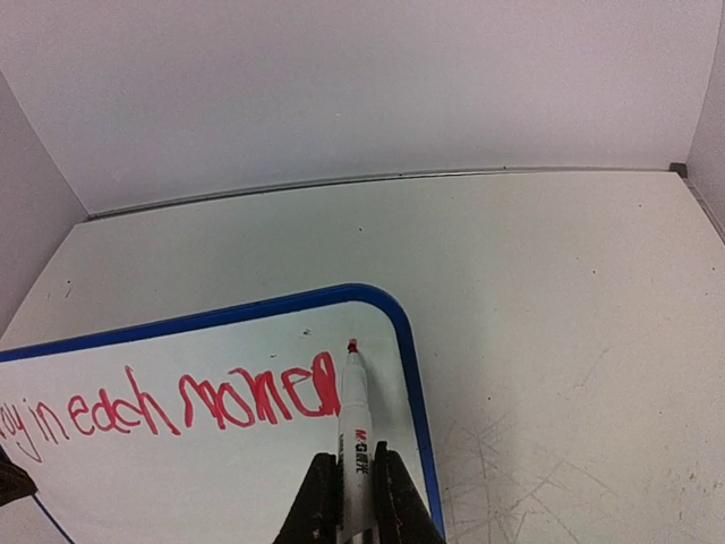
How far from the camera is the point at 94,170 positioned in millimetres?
636

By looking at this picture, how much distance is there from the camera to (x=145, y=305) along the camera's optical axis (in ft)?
1.52

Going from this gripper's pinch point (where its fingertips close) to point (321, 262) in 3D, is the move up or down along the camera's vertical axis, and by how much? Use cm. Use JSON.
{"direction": "up", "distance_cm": 6.5}

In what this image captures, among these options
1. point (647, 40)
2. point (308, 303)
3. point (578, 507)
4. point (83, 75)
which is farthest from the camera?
point (83, 75)

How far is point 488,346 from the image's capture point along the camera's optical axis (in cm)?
33.0

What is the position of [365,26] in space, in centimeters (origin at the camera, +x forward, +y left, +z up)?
(40.5, -1.2, 29.7)

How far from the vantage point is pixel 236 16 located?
16.05 inches

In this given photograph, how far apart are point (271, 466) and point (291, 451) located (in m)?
0.01

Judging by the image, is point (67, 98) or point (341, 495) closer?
point (341, 495)

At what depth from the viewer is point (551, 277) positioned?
364 millimetres

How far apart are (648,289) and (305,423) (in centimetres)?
36.6

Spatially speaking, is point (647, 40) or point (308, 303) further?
point (647, 40)

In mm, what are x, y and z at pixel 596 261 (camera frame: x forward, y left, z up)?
(363, -258, 14)

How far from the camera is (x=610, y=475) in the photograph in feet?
0.75

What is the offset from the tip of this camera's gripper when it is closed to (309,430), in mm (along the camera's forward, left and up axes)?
(63, 22, -15)

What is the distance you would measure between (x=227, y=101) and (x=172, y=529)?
20.56 inches

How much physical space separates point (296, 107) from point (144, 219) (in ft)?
1.11

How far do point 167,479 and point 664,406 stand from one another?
1.212ft

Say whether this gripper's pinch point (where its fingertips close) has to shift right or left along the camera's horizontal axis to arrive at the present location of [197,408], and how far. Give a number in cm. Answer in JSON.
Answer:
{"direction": "left", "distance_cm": 7.2}

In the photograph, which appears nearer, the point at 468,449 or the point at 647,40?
the point at 468,449

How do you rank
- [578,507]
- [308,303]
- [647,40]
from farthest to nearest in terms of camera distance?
[647,40]
[578,507]
[308,303]

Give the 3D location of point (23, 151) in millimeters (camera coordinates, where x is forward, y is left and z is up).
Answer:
(560, 663, 246)

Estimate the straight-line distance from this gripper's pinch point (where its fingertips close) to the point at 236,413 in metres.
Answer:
0.08

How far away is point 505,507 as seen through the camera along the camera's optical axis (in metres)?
0.24

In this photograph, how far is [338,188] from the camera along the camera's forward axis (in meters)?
0.54

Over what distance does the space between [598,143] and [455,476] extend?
0.48 m

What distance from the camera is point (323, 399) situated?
0.15 metres
